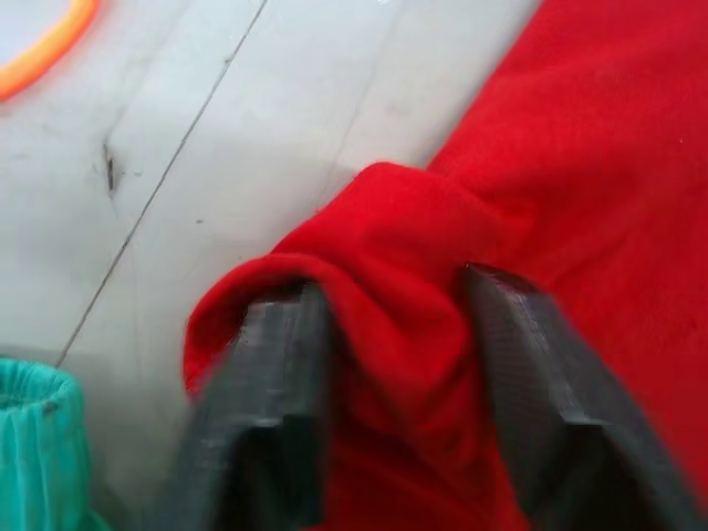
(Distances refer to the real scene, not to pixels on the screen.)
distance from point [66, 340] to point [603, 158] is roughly 12.7 cm
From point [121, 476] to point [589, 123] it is 12.8 cm.
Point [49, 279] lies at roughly 9.9 cm from the camera.
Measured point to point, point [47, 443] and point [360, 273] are 5.9 cm apart.
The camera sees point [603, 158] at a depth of 9.9 cm.
